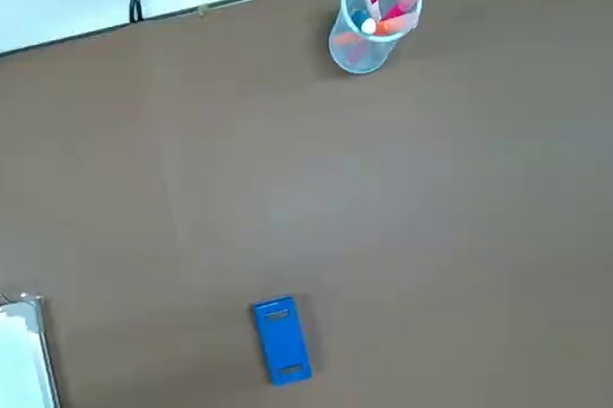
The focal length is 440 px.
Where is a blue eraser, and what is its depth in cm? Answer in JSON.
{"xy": [276, 315], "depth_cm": 55.3}
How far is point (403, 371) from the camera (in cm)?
58.6
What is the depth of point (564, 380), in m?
0.58
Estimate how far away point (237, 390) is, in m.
0.59
